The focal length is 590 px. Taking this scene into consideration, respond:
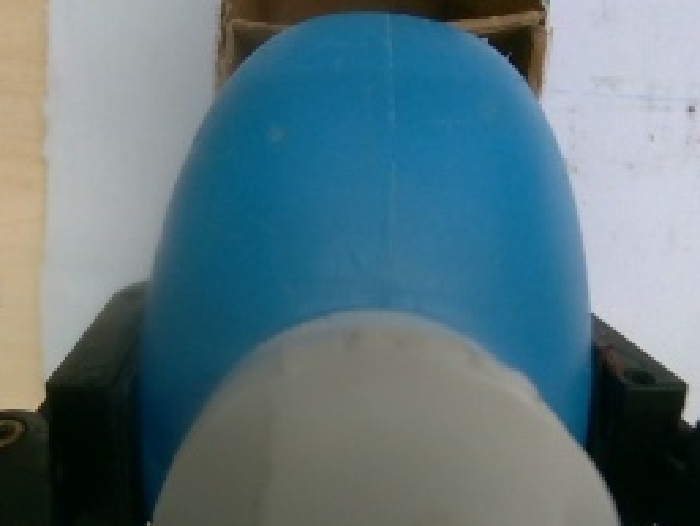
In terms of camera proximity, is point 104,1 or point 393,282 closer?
point 393,282

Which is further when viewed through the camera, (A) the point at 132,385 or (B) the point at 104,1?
(B) the point at 104,1

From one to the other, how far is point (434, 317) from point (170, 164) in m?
0.32

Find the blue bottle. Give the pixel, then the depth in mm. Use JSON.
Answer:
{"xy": [369, 213], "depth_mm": 73}

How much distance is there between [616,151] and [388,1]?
6.08 inches

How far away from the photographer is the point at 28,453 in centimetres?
6.3

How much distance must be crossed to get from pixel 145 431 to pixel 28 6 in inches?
14.36

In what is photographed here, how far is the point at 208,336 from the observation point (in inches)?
2.85

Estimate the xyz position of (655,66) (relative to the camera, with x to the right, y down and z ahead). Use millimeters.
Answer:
(164, -107, 347)

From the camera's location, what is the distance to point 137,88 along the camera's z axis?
13.69 inches

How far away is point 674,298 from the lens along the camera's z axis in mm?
377

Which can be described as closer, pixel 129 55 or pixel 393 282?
pixel 393 282

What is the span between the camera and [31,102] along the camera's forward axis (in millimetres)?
355

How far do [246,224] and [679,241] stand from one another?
0.36m

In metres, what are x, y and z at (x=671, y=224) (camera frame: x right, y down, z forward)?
(0.184, -0.022, 0.367)

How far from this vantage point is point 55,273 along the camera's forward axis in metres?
0.37

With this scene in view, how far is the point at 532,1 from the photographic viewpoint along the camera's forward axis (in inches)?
7.80

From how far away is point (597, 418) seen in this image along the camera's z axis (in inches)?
3.43
